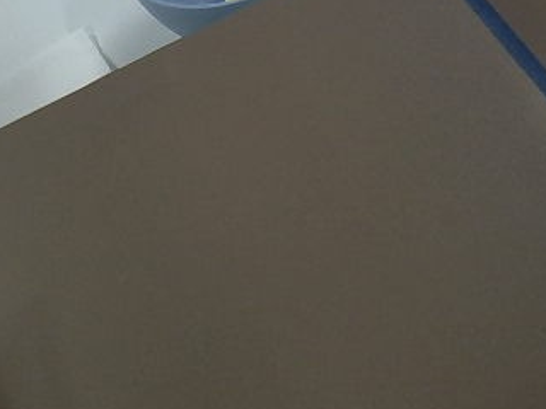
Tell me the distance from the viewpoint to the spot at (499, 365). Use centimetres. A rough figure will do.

From where the picture was taken, the spot at (499, 365) is about 39 centimetres away.

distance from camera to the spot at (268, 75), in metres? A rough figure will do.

The spot at (268, 75) lies at roughly 0.51 metres from the camera.

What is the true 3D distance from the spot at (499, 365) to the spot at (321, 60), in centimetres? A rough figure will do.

The Euclidean distance from the spot at (499, 365) to the spot at (321, 60) measures 22 centimetres.

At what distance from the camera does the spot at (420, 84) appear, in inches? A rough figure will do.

Relative to the camera, the spot at (420, 84) sits at a depth of 19 inches.

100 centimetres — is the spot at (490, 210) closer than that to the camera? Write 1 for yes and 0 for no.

1

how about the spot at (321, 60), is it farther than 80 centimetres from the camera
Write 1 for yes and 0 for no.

0

